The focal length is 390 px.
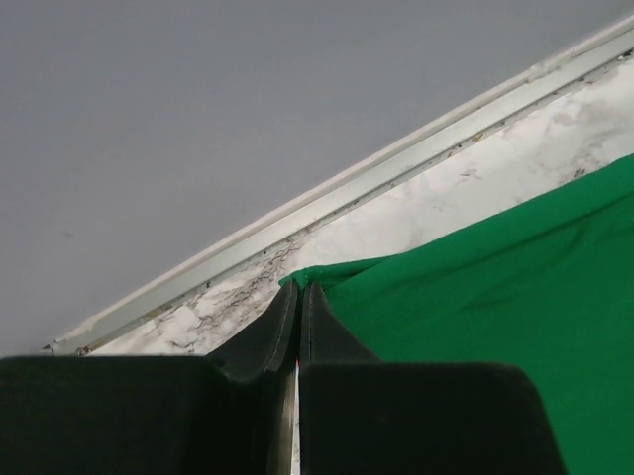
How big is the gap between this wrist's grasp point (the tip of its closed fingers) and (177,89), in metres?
0.154

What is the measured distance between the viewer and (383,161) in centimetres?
37.2

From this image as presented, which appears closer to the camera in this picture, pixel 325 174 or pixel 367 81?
pixel 367 81

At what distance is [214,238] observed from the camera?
40.1 cm

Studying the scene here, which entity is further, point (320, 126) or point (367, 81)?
point (320, 126)

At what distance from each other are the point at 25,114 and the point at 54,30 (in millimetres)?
54

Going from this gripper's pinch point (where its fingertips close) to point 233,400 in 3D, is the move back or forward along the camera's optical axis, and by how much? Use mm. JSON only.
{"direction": "back", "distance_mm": 105}

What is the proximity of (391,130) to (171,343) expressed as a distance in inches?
11.88

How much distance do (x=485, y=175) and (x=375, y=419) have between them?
13.74 inches

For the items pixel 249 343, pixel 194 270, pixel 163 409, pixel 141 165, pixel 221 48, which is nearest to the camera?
pixel 163 409

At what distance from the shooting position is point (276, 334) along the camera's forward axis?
0.092 m

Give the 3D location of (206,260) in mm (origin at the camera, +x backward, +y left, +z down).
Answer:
(-410, 120, 20)

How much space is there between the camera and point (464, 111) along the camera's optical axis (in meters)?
0.360

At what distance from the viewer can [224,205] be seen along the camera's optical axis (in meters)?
0.354

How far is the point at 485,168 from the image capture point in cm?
34.2

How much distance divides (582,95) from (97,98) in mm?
372

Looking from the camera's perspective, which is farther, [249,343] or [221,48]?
[221,48]

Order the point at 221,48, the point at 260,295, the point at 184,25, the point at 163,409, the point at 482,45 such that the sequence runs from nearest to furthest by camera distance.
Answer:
the point at 163,409, the point at 184,25, the point at 221,48, the point at 482,45, the point at 260,295

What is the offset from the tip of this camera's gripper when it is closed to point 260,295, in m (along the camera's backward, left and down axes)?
(-0.228, 0.052, 0.033)

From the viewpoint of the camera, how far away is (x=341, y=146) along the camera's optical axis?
34.8 centimetres

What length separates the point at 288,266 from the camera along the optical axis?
37.6 cm

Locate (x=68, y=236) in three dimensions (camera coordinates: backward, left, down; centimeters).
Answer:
(-30.3, 19.8, -0.5)

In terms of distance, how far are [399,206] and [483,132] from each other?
0.101 meters

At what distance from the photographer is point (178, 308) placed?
401 mm

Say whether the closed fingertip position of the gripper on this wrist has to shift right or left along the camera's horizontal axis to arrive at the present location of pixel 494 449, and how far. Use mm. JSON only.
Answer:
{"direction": "right", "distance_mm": 19}

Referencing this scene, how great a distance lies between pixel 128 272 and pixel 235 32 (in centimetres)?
27.6

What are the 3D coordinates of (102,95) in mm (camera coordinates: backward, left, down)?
(-210, 119, -80)
